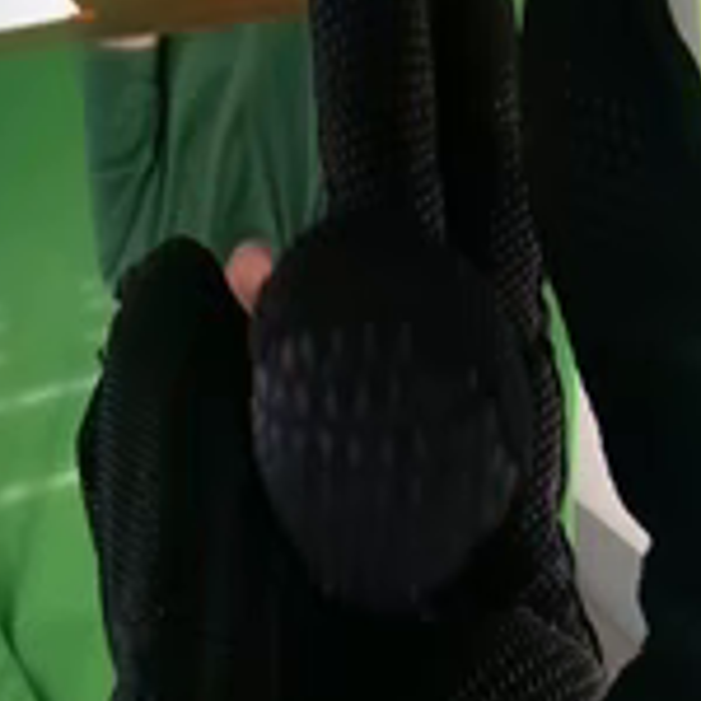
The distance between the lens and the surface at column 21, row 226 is 1.2 meters.
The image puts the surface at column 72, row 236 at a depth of 1.2 meters.
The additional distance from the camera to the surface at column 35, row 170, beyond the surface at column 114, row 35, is 0.8 meters.
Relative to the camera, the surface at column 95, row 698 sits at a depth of 1.4 meters.
